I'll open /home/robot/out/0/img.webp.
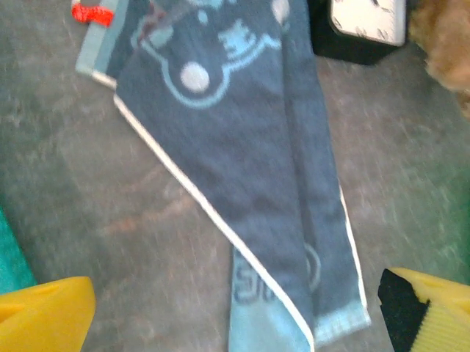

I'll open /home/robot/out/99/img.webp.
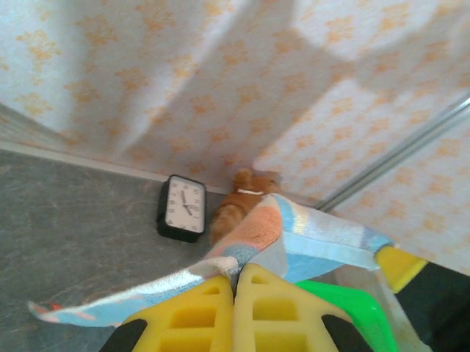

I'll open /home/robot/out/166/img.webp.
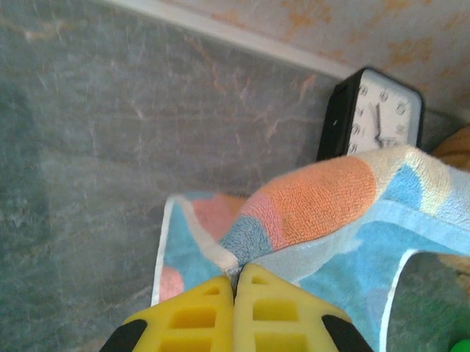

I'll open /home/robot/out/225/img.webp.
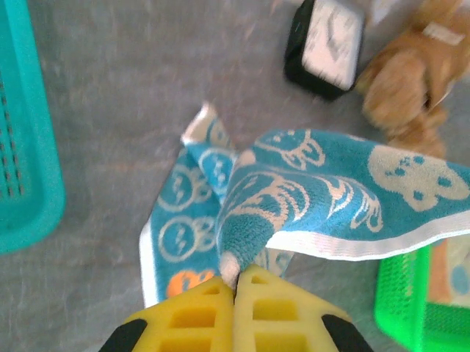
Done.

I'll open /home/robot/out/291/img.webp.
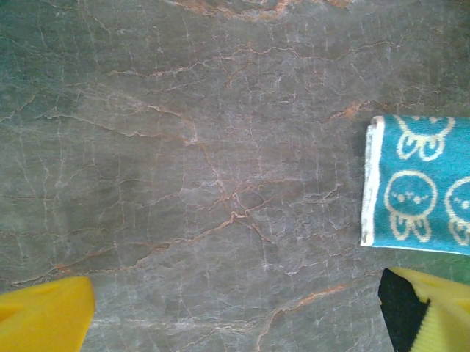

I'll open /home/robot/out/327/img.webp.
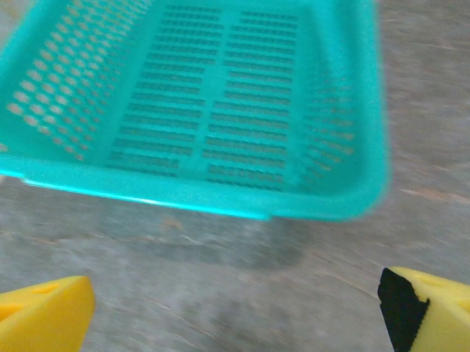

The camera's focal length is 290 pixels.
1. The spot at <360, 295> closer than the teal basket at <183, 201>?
No
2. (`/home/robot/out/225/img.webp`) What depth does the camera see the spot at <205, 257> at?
34.1 centimetres
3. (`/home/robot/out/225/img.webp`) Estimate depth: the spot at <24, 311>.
27.4 centimetres
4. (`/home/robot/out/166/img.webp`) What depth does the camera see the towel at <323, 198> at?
12.5 centimetres
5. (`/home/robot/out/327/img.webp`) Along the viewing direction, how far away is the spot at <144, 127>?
29.4 centimetres
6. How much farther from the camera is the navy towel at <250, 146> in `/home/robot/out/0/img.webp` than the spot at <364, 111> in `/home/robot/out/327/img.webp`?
10.7 centimetres
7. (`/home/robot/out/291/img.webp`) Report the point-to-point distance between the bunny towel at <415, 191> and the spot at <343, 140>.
8.2 centimetres
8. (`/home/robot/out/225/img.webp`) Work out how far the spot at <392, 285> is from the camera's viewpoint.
38.7 centimetres
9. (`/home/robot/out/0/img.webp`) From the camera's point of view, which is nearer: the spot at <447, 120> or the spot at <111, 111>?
The spot at <111, 111>
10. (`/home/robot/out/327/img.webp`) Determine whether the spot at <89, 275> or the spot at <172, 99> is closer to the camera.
The spot at <89, 275>
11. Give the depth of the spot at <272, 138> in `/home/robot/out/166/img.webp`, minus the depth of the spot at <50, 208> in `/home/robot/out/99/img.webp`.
-21.5 centimetres
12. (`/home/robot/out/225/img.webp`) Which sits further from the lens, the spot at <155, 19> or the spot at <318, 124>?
The spot at <318, 124>
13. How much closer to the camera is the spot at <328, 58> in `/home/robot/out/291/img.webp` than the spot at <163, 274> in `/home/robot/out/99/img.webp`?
30.9 centimetres
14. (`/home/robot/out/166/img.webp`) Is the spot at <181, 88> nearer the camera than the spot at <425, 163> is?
No
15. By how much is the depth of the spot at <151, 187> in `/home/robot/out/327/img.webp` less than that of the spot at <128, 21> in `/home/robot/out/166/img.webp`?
13.1 centimetres
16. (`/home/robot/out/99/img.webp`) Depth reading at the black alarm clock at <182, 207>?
65.3 centimetres
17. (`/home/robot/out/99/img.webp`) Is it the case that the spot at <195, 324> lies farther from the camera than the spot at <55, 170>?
No
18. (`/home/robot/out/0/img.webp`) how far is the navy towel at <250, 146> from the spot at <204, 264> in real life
12.1 centimetres
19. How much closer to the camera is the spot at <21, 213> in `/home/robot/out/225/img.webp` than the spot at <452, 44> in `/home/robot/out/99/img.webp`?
27.2 centimetres
